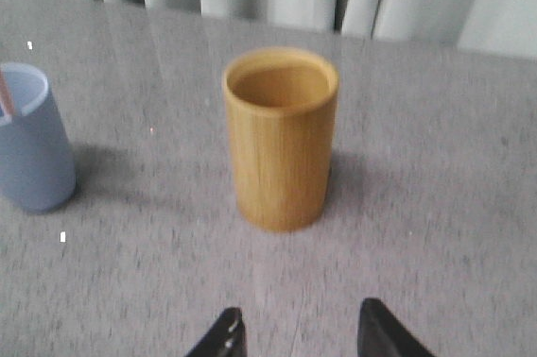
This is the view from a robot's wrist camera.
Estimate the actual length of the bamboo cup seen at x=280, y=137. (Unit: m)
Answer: I'd guess 0.143 m.
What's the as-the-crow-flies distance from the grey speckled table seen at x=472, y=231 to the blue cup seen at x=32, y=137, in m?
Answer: Just about 0.352 m.
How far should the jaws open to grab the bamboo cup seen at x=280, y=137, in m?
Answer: Just about 0.074 m.
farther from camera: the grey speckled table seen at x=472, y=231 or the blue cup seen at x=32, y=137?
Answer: The farther one is the grey speckled table.
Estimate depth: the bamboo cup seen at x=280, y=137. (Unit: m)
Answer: It's about 0.298 m away.
